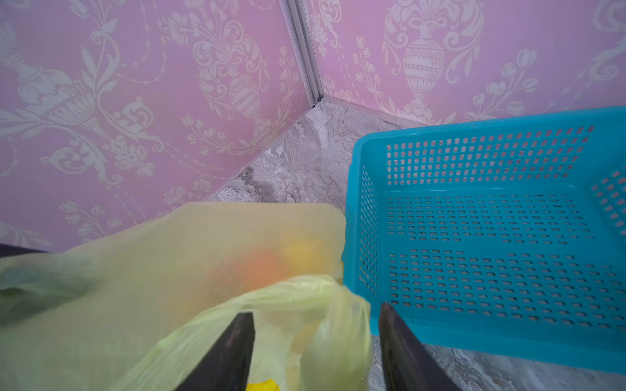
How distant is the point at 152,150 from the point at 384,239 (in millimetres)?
496

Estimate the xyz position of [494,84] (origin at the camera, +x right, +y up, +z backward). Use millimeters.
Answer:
(297, 163, -363)

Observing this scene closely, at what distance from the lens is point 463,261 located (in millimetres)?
308

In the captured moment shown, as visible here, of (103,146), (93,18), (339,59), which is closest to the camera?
(93,18)

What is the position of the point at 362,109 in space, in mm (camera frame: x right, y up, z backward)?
(124, 197, -575)

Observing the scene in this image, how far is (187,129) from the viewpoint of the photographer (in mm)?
496

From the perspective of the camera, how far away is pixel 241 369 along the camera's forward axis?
81 mm

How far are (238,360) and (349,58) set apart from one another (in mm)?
593

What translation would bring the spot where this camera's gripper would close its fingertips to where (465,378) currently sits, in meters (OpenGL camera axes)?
(0.169, -0.146, -0.151)

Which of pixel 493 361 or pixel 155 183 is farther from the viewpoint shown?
pixel 155 183

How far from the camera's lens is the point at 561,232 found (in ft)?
0.974

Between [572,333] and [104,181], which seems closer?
[572,333]

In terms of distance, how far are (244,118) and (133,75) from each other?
232 millimetres

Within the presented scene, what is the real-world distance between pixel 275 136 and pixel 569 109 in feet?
1.999

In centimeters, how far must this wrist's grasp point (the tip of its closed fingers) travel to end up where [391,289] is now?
25.7

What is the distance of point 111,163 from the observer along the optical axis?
42.9 centimetres

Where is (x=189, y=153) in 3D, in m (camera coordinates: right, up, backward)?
(-0.297, 0.081, -0.522)

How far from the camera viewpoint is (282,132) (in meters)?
0.689

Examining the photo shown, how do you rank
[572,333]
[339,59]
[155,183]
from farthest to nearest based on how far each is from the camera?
[339,59] > [155,183] > [572,333]

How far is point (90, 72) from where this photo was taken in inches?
14.28

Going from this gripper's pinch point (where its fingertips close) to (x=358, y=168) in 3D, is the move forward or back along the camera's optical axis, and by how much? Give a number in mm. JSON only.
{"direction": "forward", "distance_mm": 229}

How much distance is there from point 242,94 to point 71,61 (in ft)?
0.954

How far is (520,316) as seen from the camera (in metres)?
0.261

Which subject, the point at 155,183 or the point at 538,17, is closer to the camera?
the point at 538,17

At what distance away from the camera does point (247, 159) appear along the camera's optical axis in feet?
2.096

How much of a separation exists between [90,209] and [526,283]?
0.732 metres

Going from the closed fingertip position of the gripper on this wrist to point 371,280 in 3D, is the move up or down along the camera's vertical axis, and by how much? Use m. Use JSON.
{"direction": "down", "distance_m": 0.060}
